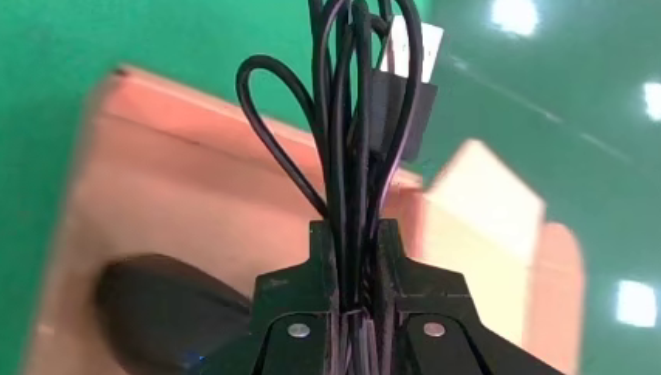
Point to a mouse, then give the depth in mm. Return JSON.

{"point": [157, 316], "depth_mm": 295}

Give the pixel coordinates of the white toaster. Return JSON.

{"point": null}

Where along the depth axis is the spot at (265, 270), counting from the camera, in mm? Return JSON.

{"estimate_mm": 367}

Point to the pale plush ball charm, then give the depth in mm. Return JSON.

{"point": null, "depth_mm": null}

